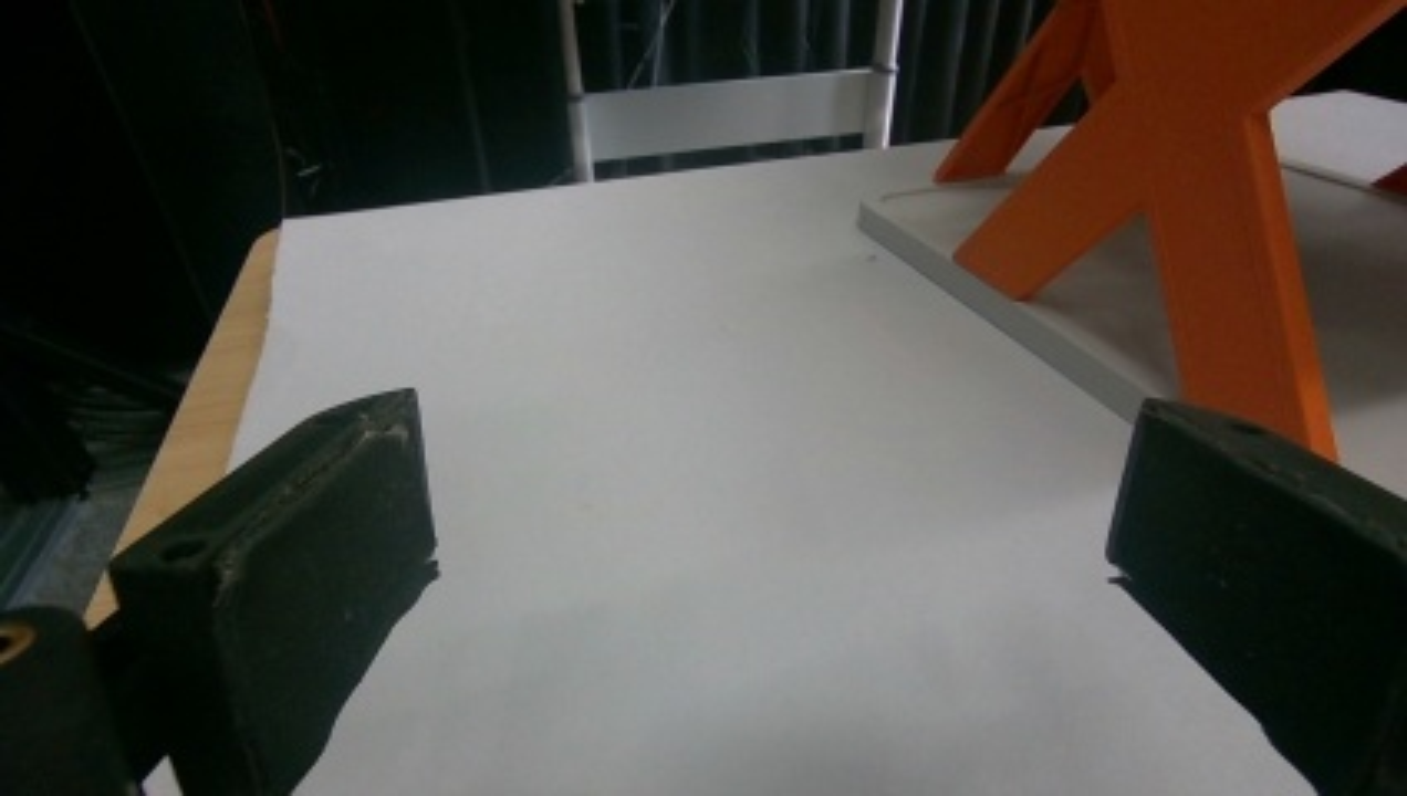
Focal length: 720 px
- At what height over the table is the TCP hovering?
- Around 2 inches.
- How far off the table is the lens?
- Around 5 inches.
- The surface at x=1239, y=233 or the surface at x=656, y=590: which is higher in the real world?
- The surface at x=1239, y=233.
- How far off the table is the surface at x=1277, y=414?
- Around 1 inch.
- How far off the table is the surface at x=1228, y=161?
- Around 3 inches.
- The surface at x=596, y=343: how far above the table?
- Around 0 inches.
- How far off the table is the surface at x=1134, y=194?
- Around 2 inches.
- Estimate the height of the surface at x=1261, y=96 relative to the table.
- Around 3 inches.
